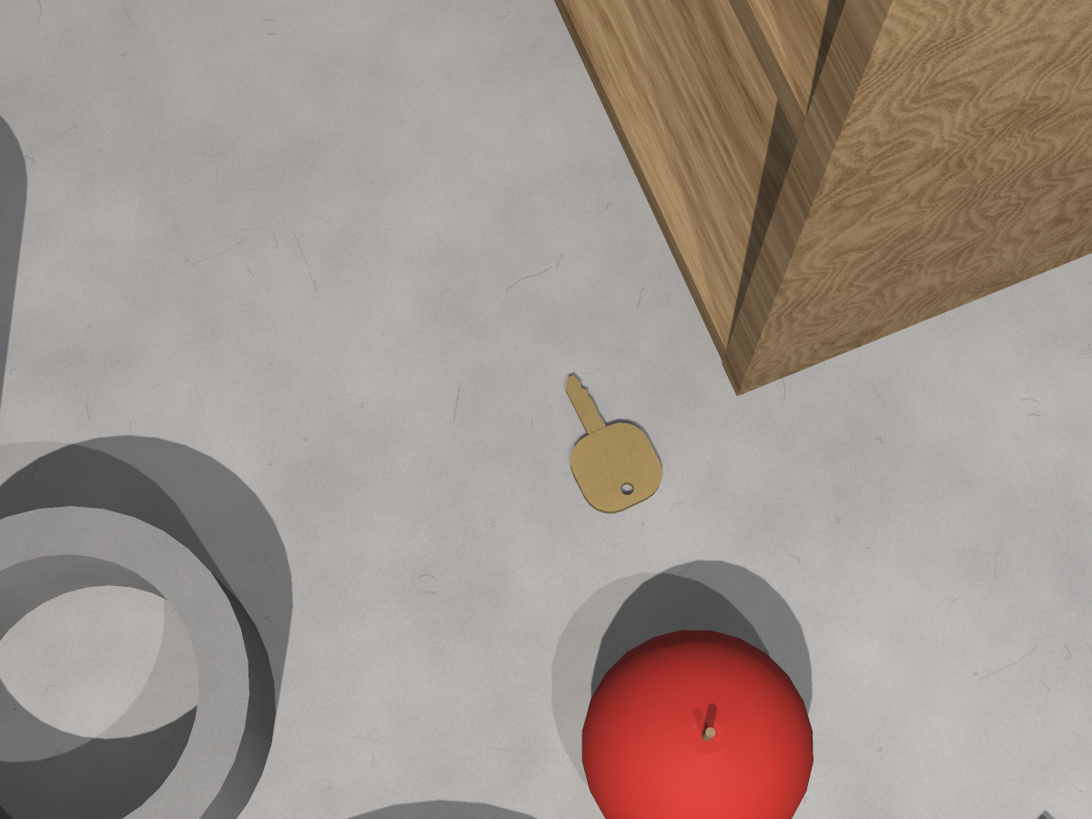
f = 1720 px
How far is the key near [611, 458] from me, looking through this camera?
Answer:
524 millimetres
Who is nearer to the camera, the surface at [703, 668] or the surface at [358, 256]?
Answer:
the surface at [703, 668]
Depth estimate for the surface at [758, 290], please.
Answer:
460 millimetres
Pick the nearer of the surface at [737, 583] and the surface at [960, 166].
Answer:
the surface at [960, 166]
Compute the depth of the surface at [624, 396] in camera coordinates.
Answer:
533 millimetres
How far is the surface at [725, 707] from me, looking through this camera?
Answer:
449 millimetres
